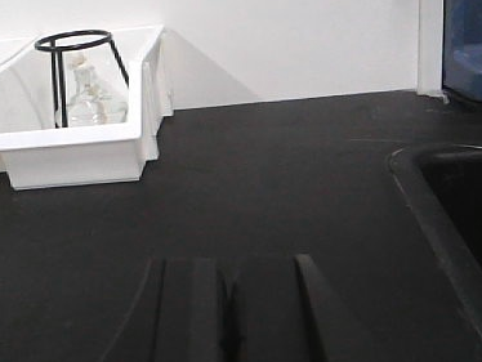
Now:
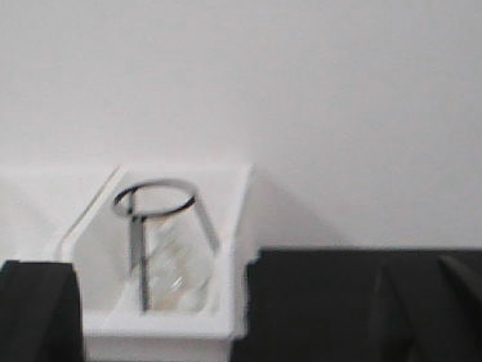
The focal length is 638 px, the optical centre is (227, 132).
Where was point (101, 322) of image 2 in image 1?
[20, 139]
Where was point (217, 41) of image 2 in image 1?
out of view
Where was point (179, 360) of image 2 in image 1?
[99, 174]
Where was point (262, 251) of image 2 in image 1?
[177, 110]
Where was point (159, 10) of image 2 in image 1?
out of view
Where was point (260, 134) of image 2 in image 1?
out of view
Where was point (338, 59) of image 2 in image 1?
out of view
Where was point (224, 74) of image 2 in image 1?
out of view
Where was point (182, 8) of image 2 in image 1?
out of view
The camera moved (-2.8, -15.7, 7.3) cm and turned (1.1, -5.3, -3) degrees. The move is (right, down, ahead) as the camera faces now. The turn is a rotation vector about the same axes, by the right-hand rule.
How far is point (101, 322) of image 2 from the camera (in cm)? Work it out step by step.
In image 1: (20, 139)
Lens distortion: small
Corrected for the turn = (20, 139) rotated by (-1.1, 5.3, 3) degrees = (83, 142)
Disparity in y = 142 - 322 = -180 px
Pixels from centre = 142 - 132 = 10 px
Depth = (focal length · move down - pixels from centre · move ahead) / disparity = (638 · (-15.7) - 10 · 7.3) / (-180) = (-10016.6 - 73) / (-180) = -10089.6 / (-180) = 56.1 cm
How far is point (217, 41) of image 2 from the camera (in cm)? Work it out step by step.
In image 1: out of view, so can't triangulate
Depth ≈ 69.6 cm
